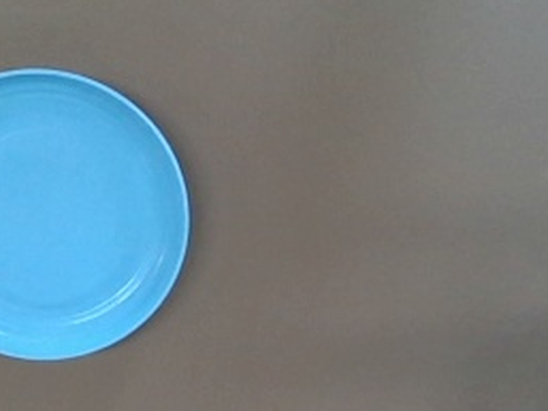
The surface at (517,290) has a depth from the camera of 0.620 m.
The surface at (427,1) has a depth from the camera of 0.568 m.
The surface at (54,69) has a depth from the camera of 0.539 m.
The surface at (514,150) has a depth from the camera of 0.598 m.
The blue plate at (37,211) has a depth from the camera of 0.548 m.
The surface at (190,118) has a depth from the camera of 0.559 m.
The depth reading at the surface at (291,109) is 0.569 m.
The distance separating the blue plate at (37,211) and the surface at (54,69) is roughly 0.096 m.
